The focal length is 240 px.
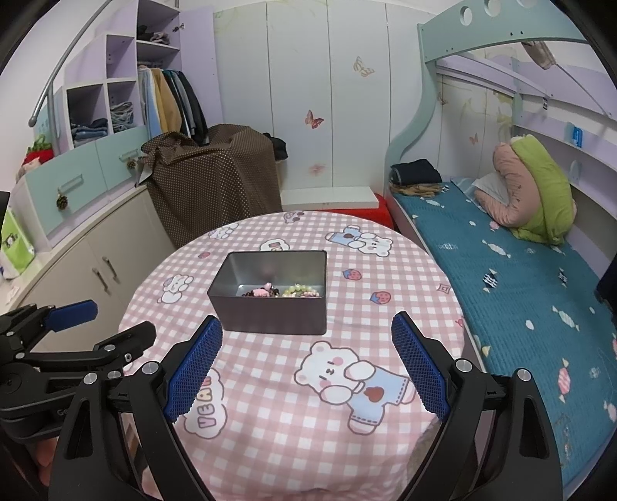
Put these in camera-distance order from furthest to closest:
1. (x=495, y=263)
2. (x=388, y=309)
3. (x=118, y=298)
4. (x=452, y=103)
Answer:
(x=452, y=103)
(x=495, y=263)
(x=118, y=298)
(x=388, y=309)

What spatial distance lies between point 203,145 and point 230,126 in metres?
0.236

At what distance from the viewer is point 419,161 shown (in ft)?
4.524

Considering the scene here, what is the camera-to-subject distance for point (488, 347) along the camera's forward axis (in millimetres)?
494

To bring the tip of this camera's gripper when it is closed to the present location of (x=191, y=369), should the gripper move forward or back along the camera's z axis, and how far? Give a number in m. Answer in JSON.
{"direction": "back", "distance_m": 0.054}

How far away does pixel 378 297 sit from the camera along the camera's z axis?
1.110 feet

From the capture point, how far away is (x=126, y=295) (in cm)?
76.7

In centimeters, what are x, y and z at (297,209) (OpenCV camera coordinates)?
(-5.1, -29.9, 150.4)

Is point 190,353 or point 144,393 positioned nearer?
point 144,393

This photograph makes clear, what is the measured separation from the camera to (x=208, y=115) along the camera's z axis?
1327 millimetres

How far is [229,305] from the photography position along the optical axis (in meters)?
0.271

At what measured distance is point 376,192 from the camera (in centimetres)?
168.5

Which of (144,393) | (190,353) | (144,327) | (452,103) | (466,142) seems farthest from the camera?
(466,142)

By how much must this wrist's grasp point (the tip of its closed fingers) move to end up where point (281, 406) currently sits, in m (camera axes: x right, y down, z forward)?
(-0.027, 0.123, 0.086)

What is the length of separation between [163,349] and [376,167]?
1669 mm

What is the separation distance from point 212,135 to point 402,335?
166.7cm

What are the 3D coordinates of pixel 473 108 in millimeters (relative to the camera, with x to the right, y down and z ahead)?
(1235, -1090, 1165)

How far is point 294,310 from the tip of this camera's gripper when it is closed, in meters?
0.141

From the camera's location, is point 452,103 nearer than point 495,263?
No

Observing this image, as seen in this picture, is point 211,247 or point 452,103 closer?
point 211,247

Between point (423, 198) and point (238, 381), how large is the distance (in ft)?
4.726

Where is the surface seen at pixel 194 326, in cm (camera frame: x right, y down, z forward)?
(-16.3, 10.3, 31.4)

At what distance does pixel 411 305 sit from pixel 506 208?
1220mm

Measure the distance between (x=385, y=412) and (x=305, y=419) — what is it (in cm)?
8.3

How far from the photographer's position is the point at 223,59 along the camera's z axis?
3.704ft

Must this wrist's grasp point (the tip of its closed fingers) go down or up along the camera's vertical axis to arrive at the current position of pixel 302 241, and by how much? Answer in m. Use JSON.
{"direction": "up", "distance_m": 0.067}

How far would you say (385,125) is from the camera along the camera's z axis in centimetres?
138.9
